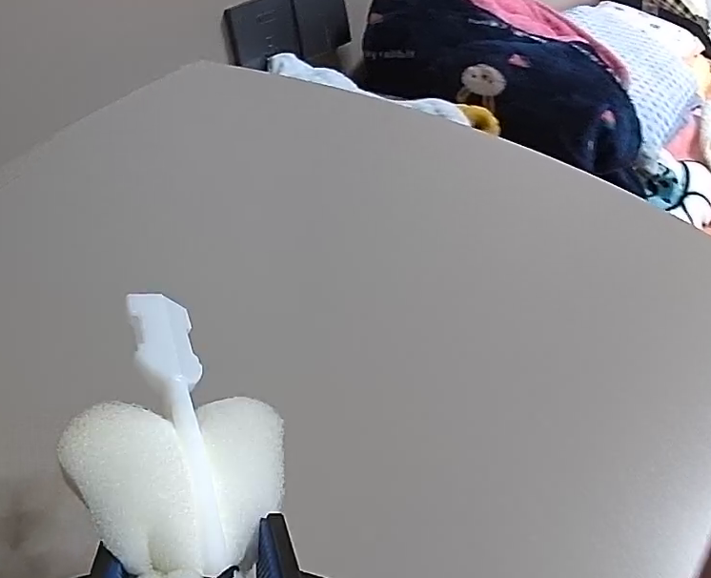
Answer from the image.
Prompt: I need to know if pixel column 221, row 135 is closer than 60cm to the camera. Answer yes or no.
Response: yes

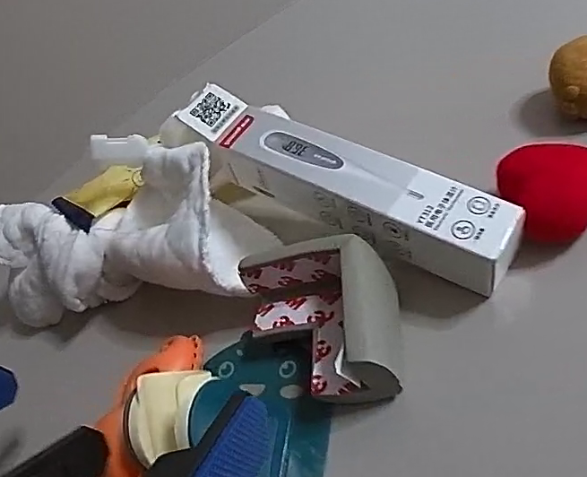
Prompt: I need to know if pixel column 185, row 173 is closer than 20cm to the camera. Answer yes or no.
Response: no

